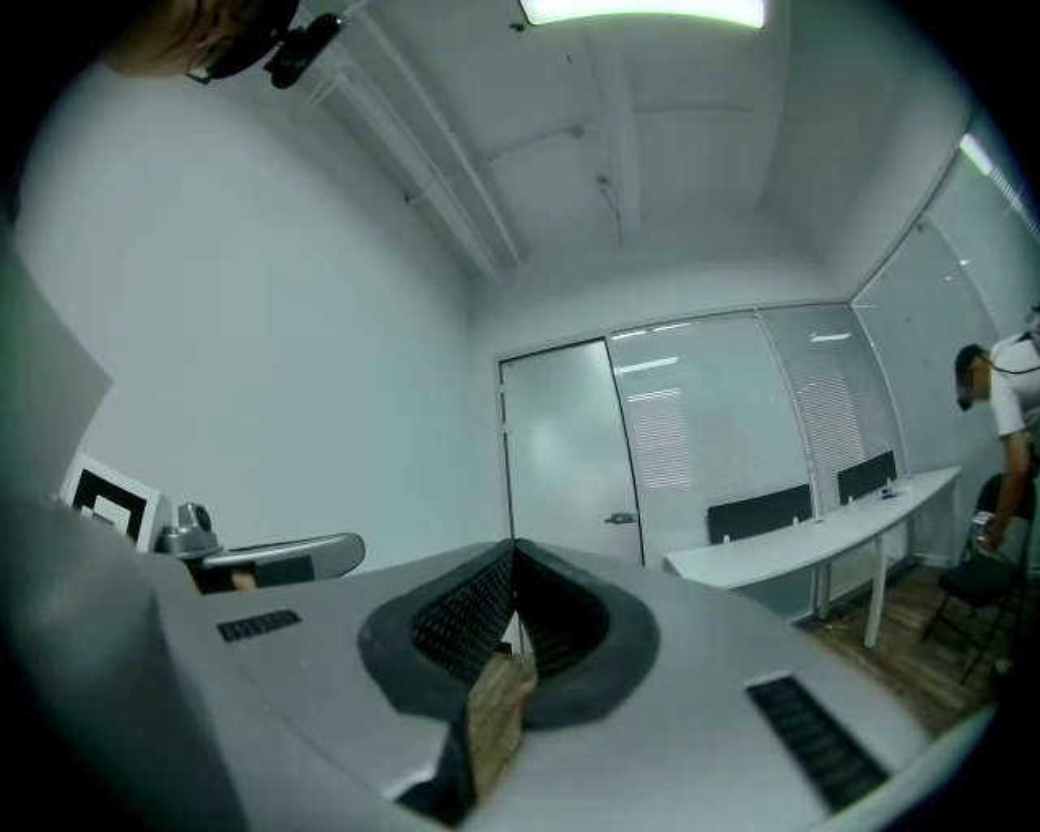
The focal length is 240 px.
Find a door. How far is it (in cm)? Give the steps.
Pixel: (569, 457)
Edge pixels: (506, 467), (628, 449)
Size in pixels = sqrt((628 - 506)**2 + (467 - 449)**2) = 123 px
Actual size ~ 89.6 cm
Depth = focal length * actual size / size in pixels = 240 * 89.6 / 123 = 174.8 cm
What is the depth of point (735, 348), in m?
1.462
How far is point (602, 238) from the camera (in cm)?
209.2
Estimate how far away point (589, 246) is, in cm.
211.2
